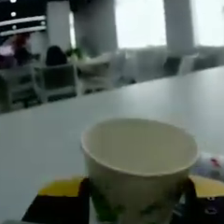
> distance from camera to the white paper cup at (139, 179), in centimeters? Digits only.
8.2
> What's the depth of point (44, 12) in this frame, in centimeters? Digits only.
538.6
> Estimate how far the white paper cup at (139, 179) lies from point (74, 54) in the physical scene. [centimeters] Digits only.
343.9
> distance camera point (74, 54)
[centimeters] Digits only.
330.2
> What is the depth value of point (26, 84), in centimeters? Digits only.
284.7
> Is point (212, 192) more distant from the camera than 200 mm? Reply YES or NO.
NO
